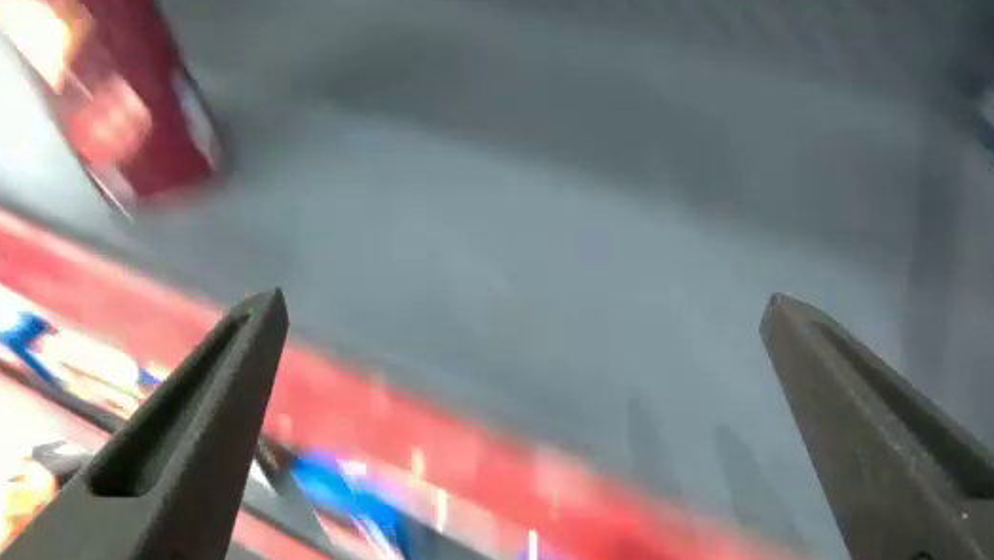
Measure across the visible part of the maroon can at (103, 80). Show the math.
True size ≈ 6.2 cm
Edge pixels: (50, 107), (176, 44)
Apparent size = √((176 − 50)² + (107 − 44)²) = 141 px
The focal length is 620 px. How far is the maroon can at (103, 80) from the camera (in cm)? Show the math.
Distance from the camera = focal length × true size ÷ apparent size = 620 × 6.2 ÷ 141 = 27.3 cm
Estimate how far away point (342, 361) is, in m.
0.250
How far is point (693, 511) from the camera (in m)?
0.207
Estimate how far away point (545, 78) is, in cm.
38.6
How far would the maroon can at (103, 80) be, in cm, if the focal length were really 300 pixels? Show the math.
Distance from the camera = focal length × true size ÷ apparent size = 300 × 6.2 ÷ 141 = 13.2 cm
